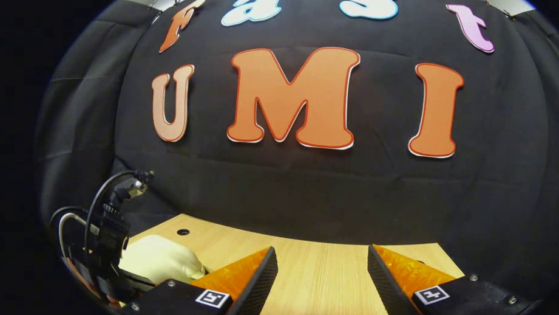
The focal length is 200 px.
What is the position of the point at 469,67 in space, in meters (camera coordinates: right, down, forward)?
(0.526, -0.320, 0.302)

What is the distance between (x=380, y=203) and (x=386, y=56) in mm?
461

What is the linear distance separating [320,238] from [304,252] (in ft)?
0.242

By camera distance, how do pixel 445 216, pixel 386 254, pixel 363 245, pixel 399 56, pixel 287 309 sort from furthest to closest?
pixel 363 245, pixel 445 216, pixel 399 56, pixel 287 309, pixel 386 254

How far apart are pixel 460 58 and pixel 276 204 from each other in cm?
77.0

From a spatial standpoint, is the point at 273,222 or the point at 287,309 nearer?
the point at 287,309

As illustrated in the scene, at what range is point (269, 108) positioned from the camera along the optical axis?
0.497m

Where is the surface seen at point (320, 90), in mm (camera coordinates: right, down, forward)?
(95, -187, 449)

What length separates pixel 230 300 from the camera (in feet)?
0.230

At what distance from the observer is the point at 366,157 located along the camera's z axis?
461 mm

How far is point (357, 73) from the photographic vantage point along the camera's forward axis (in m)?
0.417

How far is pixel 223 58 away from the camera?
1.706 ft

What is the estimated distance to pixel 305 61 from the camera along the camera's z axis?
44.7 cm

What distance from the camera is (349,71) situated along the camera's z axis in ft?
1.377

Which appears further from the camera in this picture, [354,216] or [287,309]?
[354,216]

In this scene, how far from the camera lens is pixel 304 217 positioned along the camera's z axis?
1.864 ft

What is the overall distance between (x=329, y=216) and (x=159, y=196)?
2.360ft
